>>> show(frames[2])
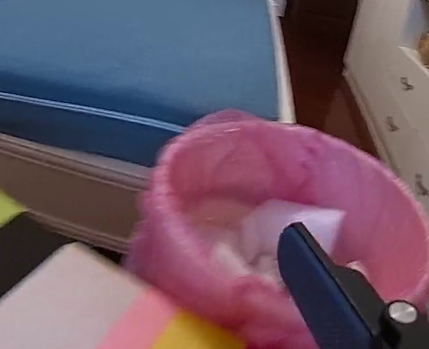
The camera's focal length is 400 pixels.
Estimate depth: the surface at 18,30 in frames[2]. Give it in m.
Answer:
approximately 0.867 m
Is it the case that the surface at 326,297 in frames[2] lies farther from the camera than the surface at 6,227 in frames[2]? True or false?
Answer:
false
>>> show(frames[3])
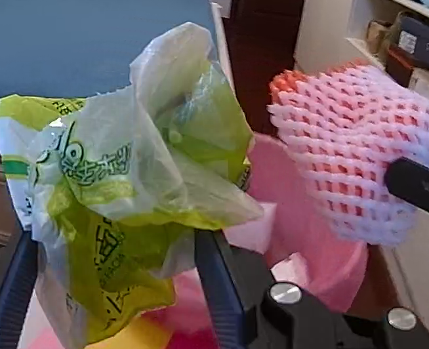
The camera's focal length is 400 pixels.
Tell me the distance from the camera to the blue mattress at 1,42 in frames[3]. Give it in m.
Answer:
approximately 0.923 m
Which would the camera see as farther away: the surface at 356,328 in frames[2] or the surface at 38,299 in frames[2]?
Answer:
the surface at 38,299 in frames[2]
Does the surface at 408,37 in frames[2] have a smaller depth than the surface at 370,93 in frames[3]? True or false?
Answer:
false
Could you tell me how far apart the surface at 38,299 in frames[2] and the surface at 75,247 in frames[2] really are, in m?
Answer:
approximately 0.047 m
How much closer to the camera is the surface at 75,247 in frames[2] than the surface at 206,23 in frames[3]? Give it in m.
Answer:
1.185 m
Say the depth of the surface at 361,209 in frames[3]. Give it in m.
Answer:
approximately 0.195 m
